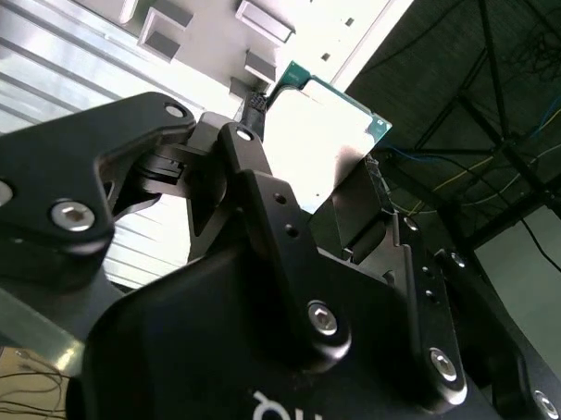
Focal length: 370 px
Operator: What's farther from the viewpoint: point [58, 293] or the cpu located at [332, 131]?
Robot: The cpu located at [332, 131].
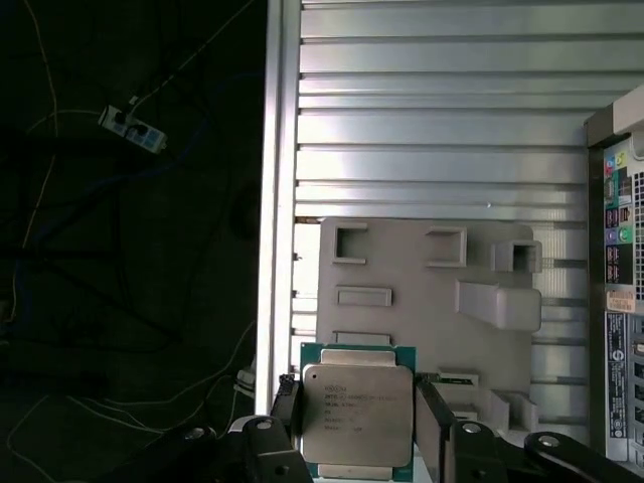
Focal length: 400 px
Operator: What's farther from the viewpoint: the cpu located at [357, 413] or the grey holder plate located at [433, 292]?
Robot: The grey holder plate.
